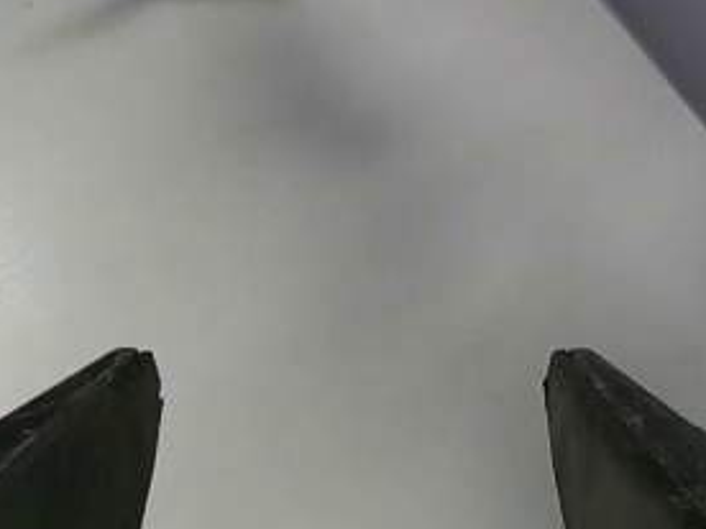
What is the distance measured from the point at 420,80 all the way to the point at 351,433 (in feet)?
0.720

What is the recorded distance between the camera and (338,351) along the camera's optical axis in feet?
1.314

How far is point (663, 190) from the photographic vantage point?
621 mm

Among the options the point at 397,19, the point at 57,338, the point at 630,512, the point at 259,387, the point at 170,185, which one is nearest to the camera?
the point at 630,512

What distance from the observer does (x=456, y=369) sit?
433 millimetres

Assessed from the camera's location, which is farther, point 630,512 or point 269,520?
point 269,520

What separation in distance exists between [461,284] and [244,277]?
11.7cm

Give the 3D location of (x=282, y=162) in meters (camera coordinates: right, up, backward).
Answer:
(-0.030, 0.044, -0.436)

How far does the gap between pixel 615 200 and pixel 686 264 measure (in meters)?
0.061

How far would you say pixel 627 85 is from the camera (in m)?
0.665

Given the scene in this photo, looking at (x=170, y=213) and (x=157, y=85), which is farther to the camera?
(x=157, y=85)

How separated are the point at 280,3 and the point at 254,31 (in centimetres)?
3.1

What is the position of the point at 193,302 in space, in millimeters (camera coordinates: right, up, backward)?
(-59, -14, -372)

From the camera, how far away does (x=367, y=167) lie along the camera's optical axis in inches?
18.39

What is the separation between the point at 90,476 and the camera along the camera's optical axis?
0.119 meters

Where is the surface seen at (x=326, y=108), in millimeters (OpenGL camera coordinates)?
(-12, 73, -471)

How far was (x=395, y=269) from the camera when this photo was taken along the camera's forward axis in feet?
1.453

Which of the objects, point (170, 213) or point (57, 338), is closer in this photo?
point (57, 338)

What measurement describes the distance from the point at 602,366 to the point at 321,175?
32.3cm

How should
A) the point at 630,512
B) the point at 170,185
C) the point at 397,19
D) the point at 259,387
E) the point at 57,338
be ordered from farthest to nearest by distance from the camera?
the point at 397,19 → the point at 170,185 → the point at 259,387 → the point at 57,338 → the point at 630,512

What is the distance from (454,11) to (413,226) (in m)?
0.179

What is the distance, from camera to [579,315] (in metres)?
0.505

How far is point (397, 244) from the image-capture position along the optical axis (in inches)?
17.84
